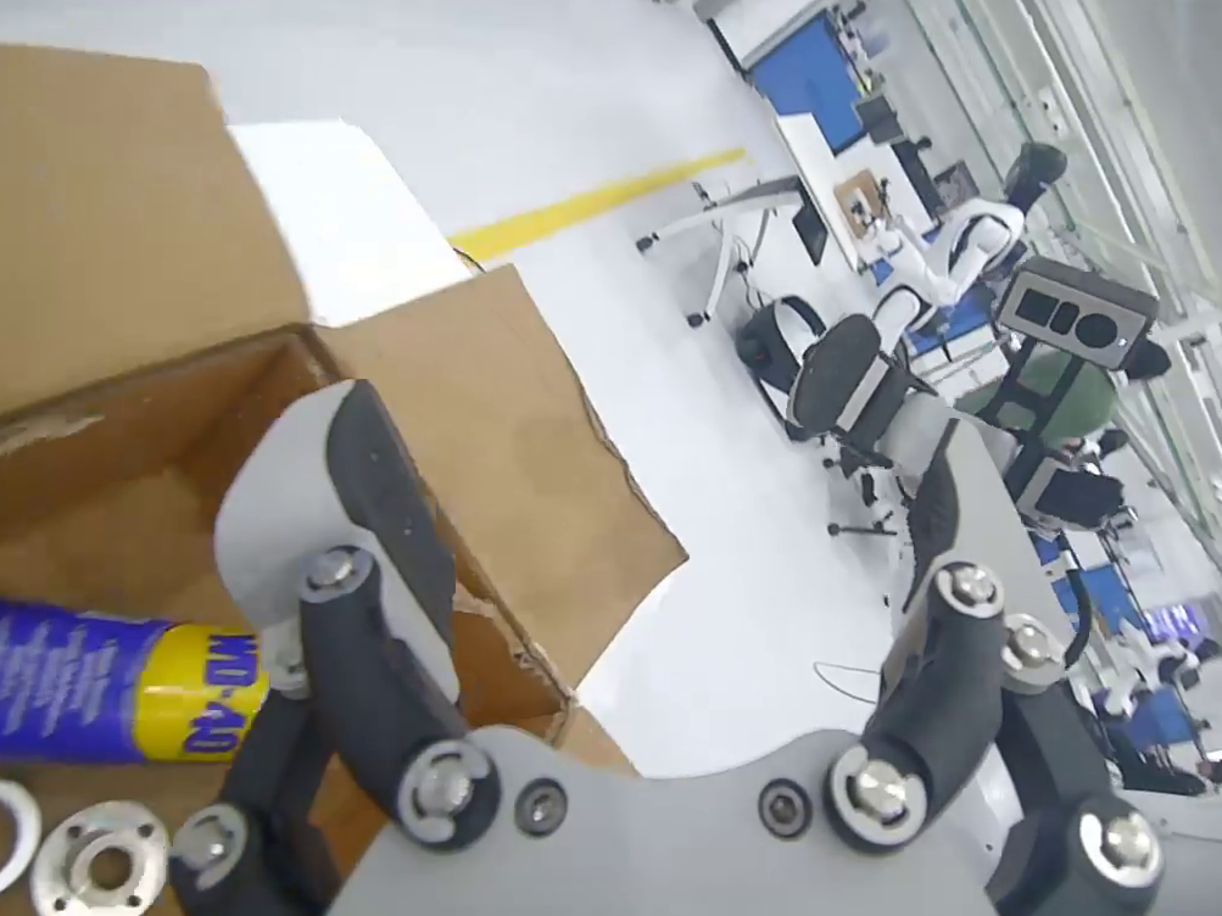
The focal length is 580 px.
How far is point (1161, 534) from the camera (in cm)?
509.6
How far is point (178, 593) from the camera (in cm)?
31.2
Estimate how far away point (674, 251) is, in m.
2.79
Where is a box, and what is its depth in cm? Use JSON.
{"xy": [95, 329], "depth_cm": 19.6}
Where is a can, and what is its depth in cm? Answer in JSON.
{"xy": [73, 664], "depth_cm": 22.3}
